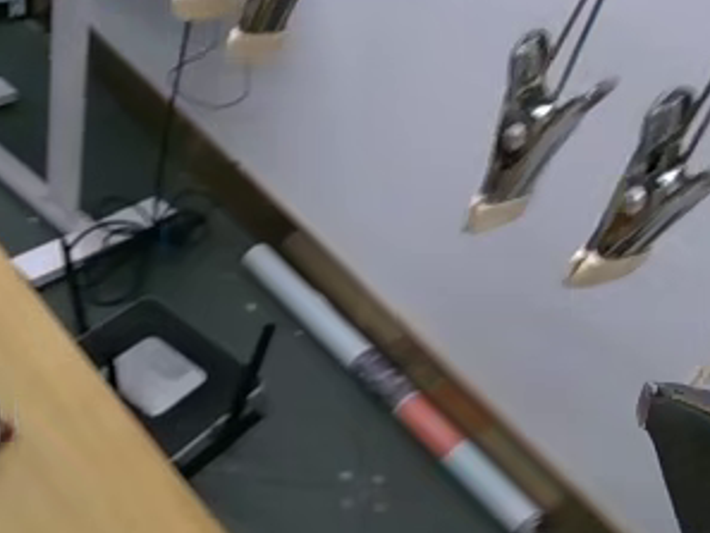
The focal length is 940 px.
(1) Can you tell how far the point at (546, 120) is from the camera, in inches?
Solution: Roughly 11.5 inches.
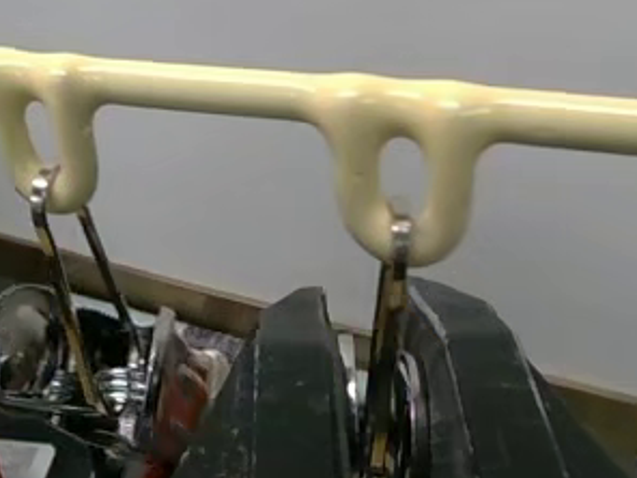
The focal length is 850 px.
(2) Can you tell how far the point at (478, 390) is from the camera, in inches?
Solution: Roughly 2.9 inches.
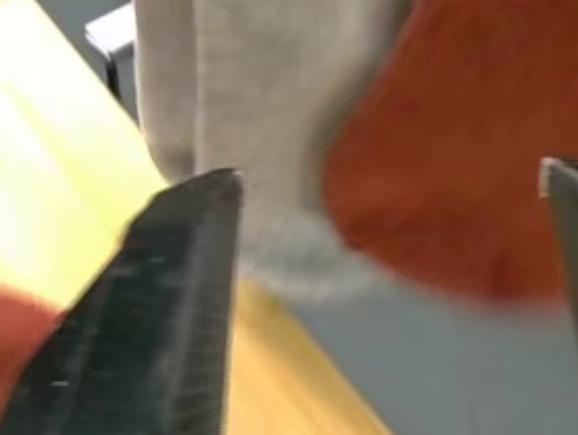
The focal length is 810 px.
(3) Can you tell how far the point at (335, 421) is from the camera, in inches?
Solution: Roughly 10.5 inches.
